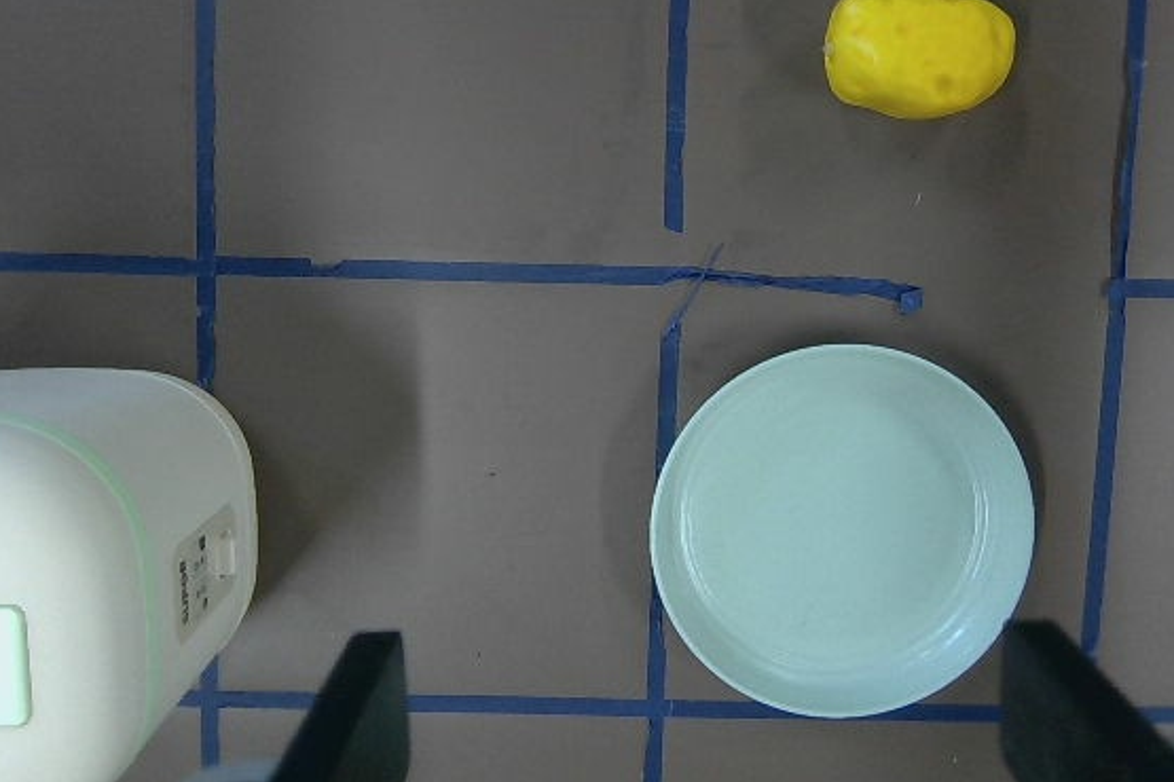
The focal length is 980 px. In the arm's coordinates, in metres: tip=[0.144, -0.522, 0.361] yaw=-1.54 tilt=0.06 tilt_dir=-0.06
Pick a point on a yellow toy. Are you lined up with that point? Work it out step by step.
Yellow toy: at (919, 47)
Spot straight below the gripper: (646, 380)
Error right in the picture ≈ 0.127 m
Error up in the picture ≈ 0.160 m
Picture right, in the arm's axes = (cos(yaw), sin(yaw)) = (cos(-1.54), sin(-1.54)) = (0.031, -1.000)
Picture up, in the arm's axes = (-sin(yaw), cos(yaw)) = (1.000, 0.031)
Move = error right · picture right + error up · picture up = 0.127 · (0.031, -1.000) + 0.160 · (1.000, 0.031) = (0.164, -0.122) m
Goal = tip + move = (0.144, -0.522) + (0.164, -0.122) = (0.308, -0.644) m
Distance to move = √(0.164² + (-0.122)²) = 0.204 m
Lined up (within 0.02 m)? 0.204 ≥ 0.02, so no
